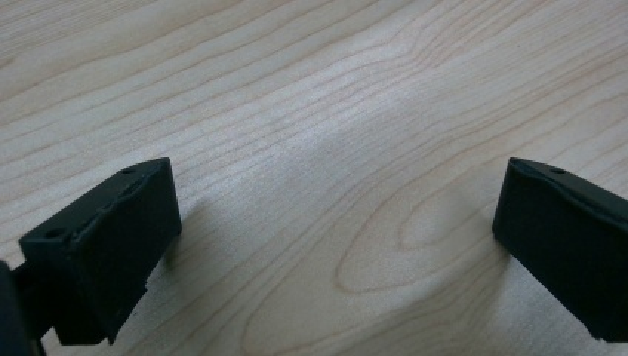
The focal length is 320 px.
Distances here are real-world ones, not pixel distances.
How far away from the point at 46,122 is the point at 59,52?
1.16 inches

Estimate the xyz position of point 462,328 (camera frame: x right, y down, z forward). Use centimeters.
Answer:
(4.0, 4.0, 8.6)

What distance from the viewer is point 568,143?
10.7cm

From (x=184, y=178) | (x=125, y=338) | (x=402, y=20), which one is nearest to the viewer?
(x=125, y=338)

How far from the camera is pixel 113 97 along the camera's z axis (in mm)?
110

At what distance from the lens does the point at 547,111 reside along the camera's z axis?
0.366ft

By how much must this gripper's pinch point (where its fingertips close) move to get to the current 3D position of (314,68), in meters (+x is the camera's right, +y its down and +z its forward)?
(-0.010, -0.041, 0.004)

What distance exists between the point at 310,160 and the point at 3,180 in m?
0.094

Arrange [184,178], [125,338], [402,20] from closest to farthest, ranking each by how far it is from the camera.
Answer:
[125,338], [184,178], [402,20]

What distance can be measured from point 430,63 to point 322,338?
3.94 inches

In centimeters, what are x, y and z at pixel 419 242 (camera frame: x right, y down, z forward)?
(3.1, 1.9, 9.4)

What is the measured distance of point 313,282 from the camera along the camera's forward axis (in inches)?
3.51

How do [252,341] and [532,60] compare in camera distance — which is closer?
[252,341]

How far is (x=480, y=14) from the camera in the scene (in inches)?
5.04

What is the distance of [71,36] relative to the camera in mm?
119

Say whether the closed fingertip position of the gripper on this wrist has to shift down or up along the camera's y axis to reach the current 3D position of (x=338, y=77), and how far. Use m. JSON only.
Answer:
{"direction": "up", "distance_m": 0.038}

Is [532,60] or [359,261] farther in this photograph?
[532,60]

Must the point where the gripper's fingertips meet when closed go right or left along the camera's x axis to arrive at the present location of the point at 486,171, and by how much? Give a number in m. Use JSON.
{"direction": "right", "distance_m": 0.045}

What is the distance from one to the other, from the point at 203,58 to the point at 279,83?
3.0cm

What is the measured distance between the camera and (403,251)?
0.093 m

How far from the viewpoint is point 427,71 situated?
0.383ft

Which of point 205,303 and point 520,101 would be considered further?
point 520,101

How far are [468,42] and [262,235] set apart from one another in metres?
0.105

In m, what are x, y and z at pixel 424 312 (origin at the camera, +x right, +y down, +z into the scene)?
(0.030, 0.036, 0.087)

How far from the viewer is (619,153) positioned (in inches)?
4.19

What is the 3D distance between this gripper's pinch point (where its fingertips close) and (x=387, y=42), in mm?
57

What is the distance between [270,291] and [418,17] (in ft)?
0.378
